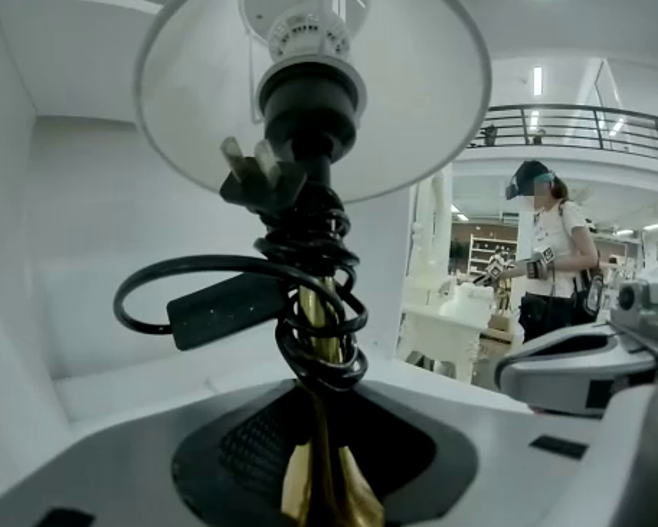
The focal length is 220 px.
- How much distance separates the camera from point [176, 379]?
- Looks like 385 millimeters.
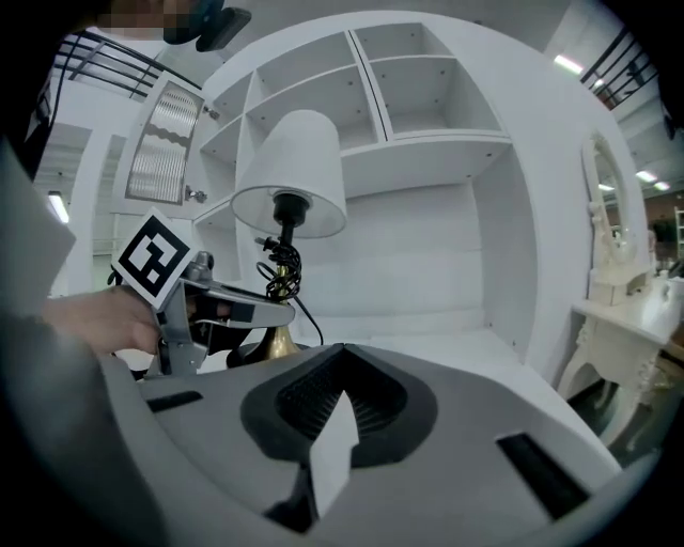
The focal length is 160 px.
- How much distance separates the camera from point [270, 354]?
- Looks like 177 millimeters.
